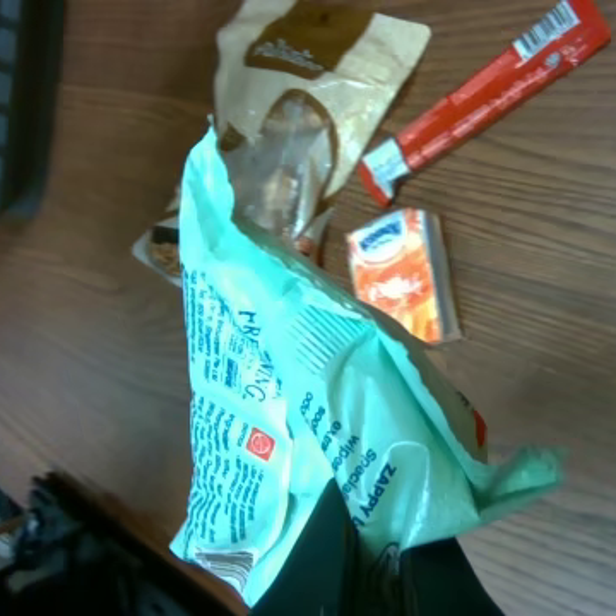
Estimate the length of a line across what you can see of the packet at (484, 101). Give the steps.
Actual span ~ 2.9 cm
Edges: (467, 80), (498, 119)
Apparent span = sqrt((498 - 467)**2 + (119 - 80)**2) = 50 px
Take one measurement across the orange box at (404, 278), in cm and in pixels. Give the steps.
Actual span ~ 5.5 cm
Edges: (355, 287), (448, 271)
Apparent span = sqrt((448 - 355)**2 + (287 - 271)**2) = 94 px
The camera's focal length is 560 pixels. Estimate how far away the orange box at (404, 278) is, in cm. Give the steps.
Distance = focal length * actual span / apparent span = 560 * 5.5 / 94 = 32.8 cm
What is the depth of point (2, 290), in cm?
58.7
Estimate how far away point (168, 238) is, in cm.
40.6
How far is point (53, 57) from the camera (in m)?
0.53
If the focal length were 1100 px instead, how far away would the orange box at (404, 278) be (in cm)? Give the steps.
Distance = focal length * actual span / apparent span = 1100 * 5.5 / 94 = 64.4 cm
